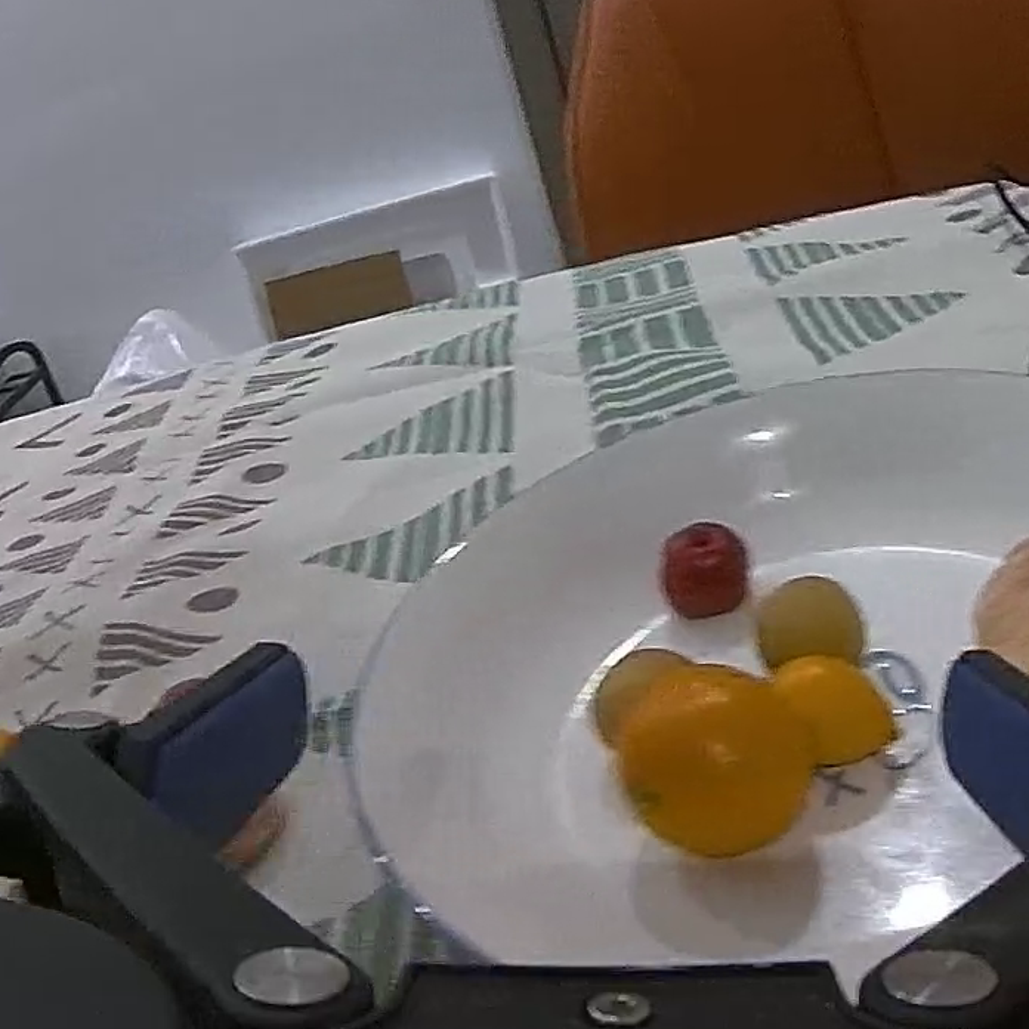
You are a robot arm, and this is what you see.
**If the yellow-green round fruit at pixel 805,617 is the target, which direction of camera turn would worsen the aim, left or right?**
Left

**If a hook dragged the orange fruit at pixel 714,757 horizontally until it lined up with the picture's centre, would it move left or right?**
Left

